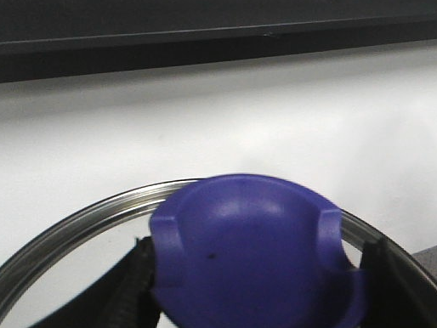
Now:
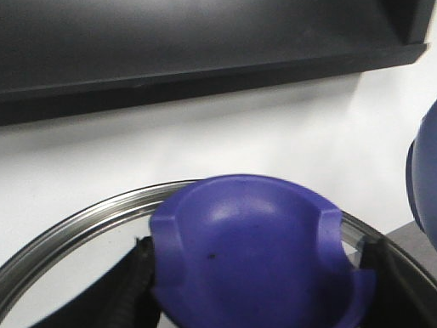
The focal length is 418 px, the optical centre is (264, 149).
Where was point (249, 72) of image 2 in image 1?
[377, 25]
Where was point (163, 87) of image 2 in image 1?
[289, 38]
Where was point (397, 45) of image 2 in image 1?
out of view
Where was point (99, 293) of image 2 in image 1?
on the gripper
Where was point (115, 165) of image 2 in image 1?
[230, 121]
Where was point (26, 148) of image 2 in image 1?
[154, 98]
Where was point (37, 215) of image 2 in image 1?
[159, 164]
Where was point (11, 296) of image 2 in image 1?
moved
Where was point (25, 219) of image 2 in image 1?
[148, 167]
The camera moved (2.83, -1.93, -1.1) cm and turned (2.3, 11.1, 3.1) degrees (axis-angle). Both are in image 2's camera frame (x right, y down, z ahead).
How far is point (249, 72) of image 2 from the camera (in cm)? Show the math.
In image 1: (377, 25)
Lens distortion: small
With the camera's turn undone = (377, 25) rotated by (-2.3, -11.1, -3.1) degrees = (287, 43)
Parallax in x = 287 - 249 = 38 px
Pixels from centre = 287 - 264 = 23 px
Depth = (focal length · move right - pixels from centre · move ahead) / parallax = (418 · 2.83 - 23 · (-1.1)) / 38 = (1182.94 - (-25.3)) / 38 = 1208.24 / 38 = 31.8 cm
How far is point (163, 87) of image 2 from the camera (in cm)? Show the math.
In image 1: (289, 38)
Lens distortion: small
With the camera's turn undone = (289, 38) rotated by (-2.3, -11.1, -3.1) degrees = (202, 56)
Parallax in x = 202 - 163 = 39 px
Pixels from centre = 202 - 264 = -62 px
Depth = (focal length · move right - pixels from centre · move ahead) / parallax = (418 · 2.83 - (-62) · (-1.1)) / 39 = (1182.94 - 68.2) / 39 = 1114.74 / 39 = 28.6 cm
